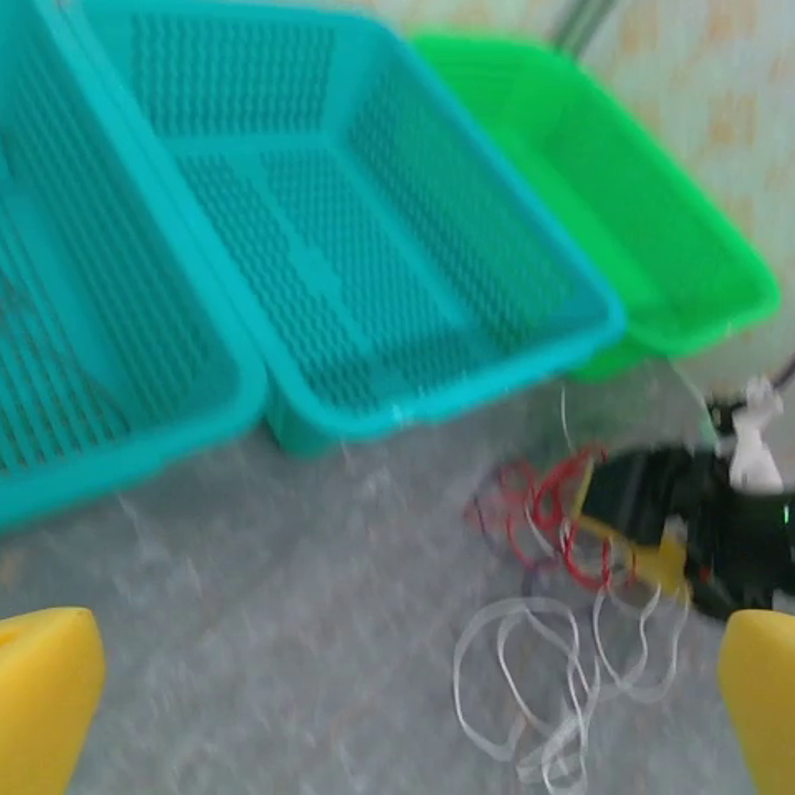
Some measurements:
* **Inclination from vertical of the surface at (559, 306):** 12 degrees
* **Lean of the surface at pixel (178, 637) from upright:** 90 degrees
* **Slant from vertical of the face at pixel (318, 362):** 89 degrees
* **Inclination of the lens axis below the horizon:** 48 degrees
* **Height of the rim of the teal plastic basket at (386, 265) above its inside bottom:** 0.103m
